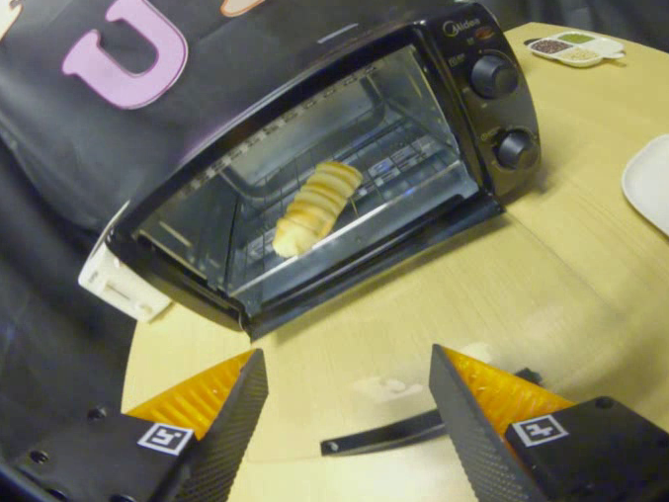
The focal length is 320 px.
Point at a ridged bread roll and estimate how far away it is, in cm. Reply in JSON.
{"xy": [317, 208], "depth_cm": 24.6}
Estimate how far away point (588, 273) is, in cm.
20.1
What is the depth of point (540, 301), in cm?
21.1
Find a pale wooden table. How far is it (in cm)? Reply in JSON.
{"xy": [599, 298], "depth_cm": 18.3}
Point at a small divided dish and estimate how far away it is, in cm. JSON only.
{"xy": [579, 47], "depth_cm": 36.9}
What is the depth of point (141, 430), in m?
0.058
